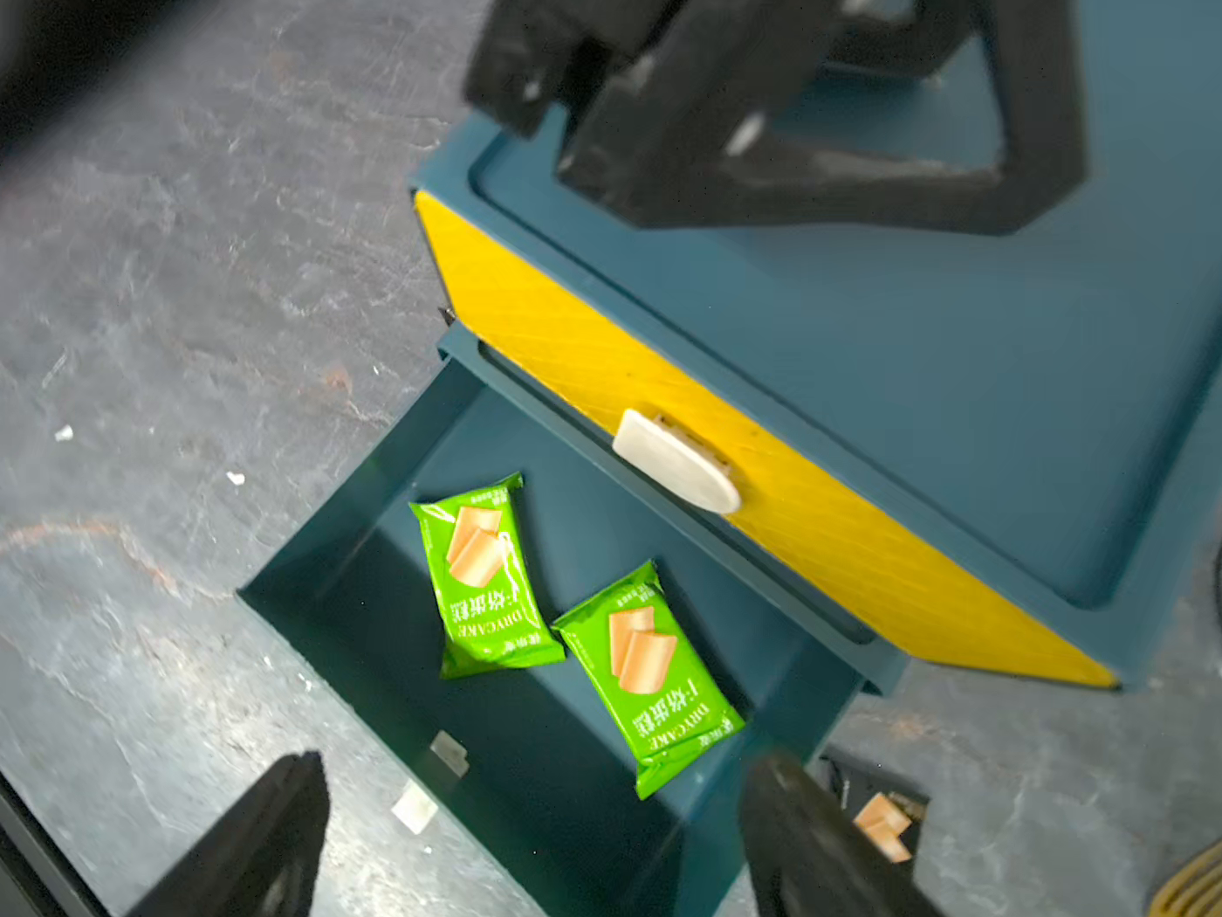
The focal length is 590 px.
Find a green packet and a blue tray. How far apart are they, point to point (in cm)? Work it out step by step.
Green packet: at (622, 633), depth ≈ 29.2 cm
Blue tray: at (1024, 386), depth ≈ 12.9 cm
Difference across the image ≈ 11.8 cm
Depth difference = 29.2 - 12.9 = 16.3 cm
Total distance = √(difference across the image² + depth difference²) = √(11.8² + 16.3²) = 20.1 cm
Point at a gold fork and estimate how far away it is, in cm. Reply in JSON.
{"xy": [1210, 884], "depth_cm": 29.2}
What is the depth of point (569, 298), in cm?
14.0
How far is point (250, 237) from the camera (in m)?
0.407
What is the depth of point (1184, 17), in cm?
15.3
